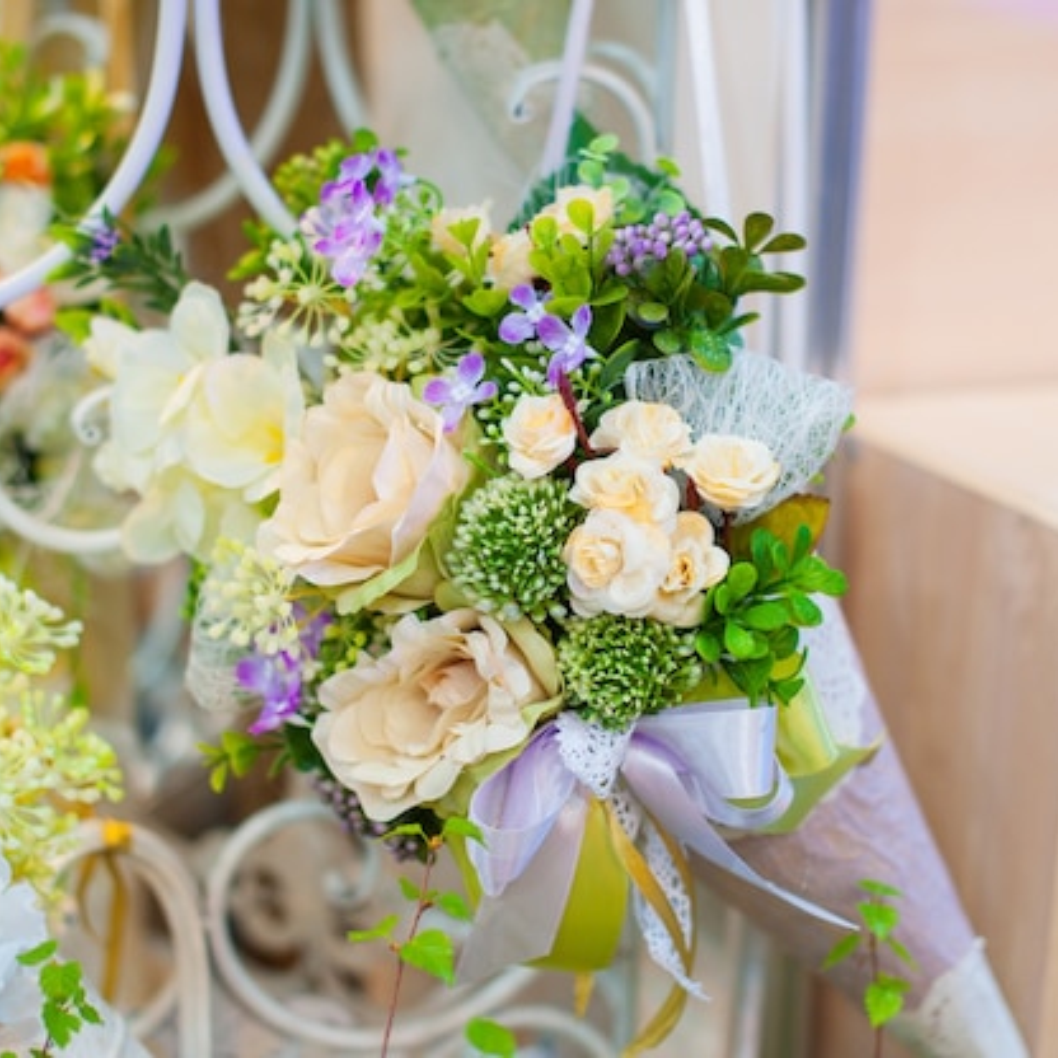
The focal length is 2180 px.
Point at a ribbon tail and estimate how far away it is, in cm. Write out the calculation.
Location: (700, 830)
Opposite edges: (624, 764), (855, 929)
Span in pixels = sqrt((855 - 624)^2 + (929 - 764)^2) = 284 px
Real span ≈ 11.0 cm
Distance = focal length * real span / span in pixels = 2180 * 11.0 / 284 = 84.4 cm
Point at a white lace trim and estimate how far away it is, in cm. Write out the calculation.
Location: (754, 410)
Opposite edges: (629, 367), (838, 438)
Span in pixels = sqrt((838 - 629)^2 + (438 - 367)^2) = 221 px
Real span ≈ 8.4 cm
Distance = focal length * real span / span in pixels = 2180 * 8.4 / 221 = 82.9 cm
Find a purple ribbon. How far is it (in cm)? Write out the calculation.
Location: (667, 787)
Opposite edges: (479, 878), (774, 746)
Span in pixels = sqrt((774 - 479)^2 + (878 - 746)^2) = 323 px
Real span ≈ 12.4 cm
Distance = focal length * real span / span in pixels = 2180 * 12.4 / 323 = 83.7 cm
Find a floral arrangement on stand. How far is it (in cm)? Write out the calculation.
Location: (494, 532)
Opposite edges: (281, 174), (838, 921)
Span in pixels = sqrt((838 - 281)^2 + (921 - 174)^2) = 932 px
Real span ≈ 35.6 cm
Distance = focal length * real span / span in pixels = 2180 * 35.6 / 932 = 83.3 cm
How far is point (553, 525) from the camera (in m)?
0.81
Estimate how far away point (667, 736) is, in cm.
83.9
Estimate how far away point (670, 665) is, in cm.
81.3
